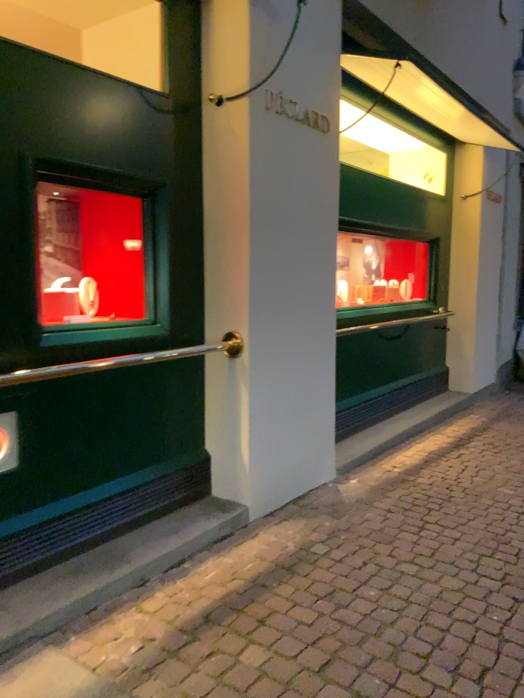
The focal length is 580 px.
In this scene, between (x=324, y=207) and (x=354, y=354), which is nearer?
(x=324, y=207)

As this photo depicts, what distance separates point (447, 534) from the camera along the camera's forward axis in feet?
10.3

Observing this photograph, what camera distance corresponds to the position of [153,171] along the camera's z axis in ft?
9.34

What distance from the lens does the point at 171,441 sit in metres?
3.12

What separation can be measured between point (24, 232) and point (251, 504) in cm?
187

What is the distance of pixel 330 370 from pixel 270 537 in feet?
3.86

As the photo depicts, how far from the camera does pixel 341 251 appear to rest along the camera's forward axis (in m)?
4.69

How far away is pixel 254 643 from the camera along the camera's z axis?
6.98ft

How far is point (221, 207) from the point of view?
10.2ft

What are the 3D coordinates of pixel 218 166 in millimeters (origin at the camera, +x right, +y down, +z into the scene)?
(-227, -936, 3104)

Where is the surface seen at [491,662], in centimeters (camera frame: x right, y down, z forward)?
(83, 116, 210)

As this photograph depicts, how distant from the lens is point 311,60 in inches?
134

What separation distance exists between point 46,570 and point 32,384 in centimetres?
77

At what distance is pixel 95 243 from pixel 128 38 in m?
1.14

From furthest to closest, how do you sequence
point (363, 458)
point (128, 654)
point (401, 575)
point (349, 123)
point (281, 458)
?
point (349, 123) → point (363, 458) → point (281, 458) → point (401, 575) → point (128, 654)

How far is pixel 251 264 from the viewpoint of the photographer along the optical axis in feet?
10.2

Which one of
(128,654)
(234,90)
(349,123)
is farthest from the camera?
(349,123)

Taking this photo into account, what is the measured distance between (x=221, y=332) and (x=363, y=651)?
1.71 metres

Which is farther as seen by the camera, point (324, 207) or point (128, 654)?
point (324, 207)

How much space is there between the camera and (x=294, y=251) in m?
3.43

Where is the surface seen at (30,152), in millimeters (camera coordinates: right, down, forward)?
(-916, -749, 2305)

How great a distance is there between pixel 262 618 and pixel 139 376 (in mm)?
1271
